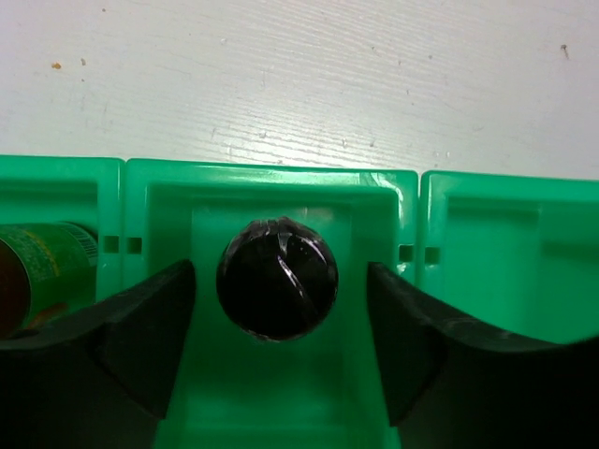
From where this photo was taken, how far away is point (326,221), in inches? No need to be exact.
about 9 in
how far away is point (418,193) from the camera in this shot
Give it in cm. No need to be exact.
about 15 cm
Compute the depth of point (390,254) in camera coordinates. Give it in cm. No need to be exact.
about 16 cm
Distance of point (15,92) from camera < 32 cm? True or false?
true
